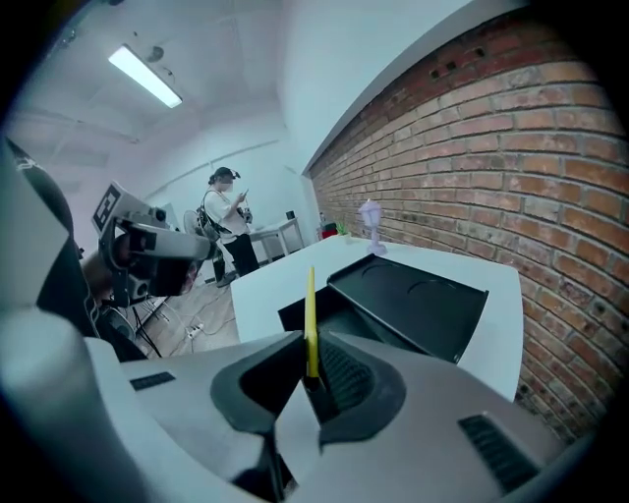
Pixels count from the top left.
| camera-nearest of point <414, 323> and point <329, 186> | point <414, 323> |
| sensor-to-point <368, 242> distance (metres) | 0.61 |
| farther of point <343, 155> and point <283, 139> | point <283, 139> |
